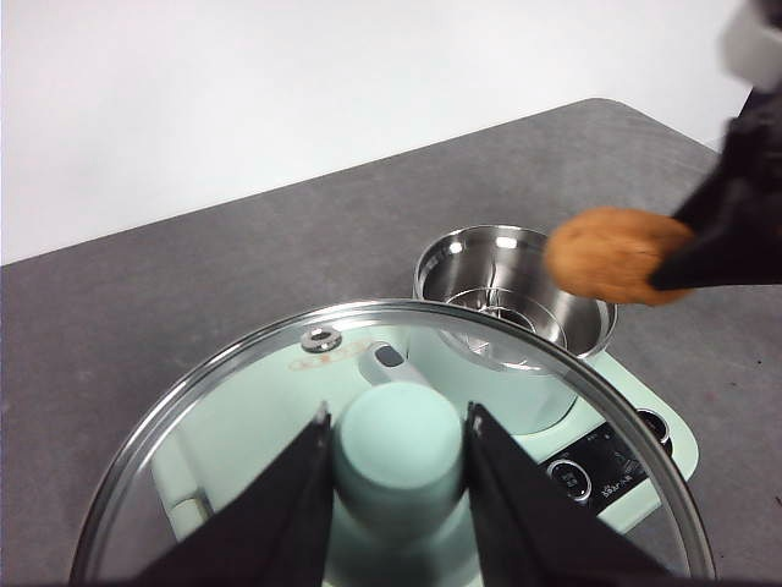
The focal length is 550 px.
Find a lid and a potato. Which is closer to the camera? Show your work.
Lid: at (563, 406), depth ~ 43.7 cm
Potato: at (604, 253), depth ~ 27.7 cm
Depths: 27.7 < 43.7
Answer: potato
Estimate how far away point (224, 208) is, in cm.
71.6
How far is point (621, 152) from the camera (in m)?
0.897
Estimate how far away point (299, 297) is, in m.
0.605
